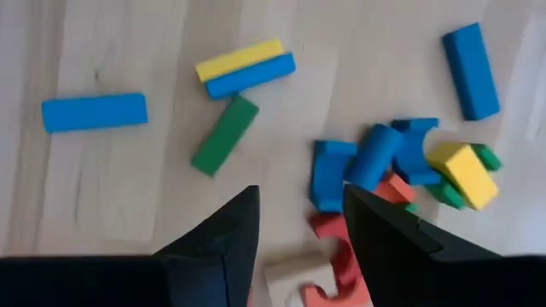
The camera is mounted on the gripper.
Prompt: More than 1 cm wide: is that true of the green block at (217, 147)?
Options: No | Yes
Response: Yes

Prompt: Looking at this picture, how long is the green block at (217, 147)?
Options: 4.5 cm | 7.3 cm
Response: 7.3 cm

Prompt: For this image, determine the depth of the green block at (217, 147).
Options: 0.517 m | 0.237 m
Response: 0.237 m

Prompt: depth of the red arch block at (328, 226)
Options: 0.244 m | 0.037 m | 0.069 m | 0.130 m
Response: 0.244 m

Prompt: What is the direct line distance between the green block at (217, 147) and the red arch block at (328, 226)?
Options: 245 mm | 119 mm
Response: 119 mm

